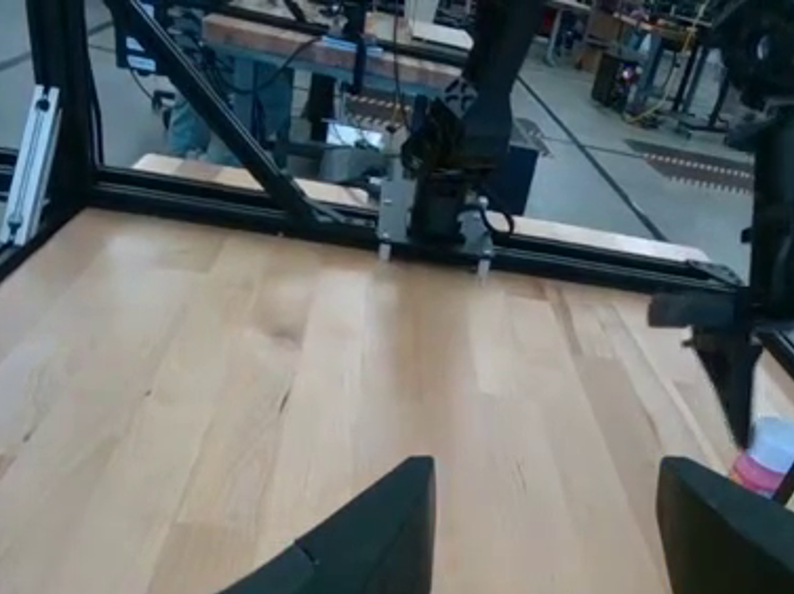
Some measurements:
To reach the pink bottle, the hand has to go right.
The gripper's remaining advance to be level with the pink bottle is twelve inches.
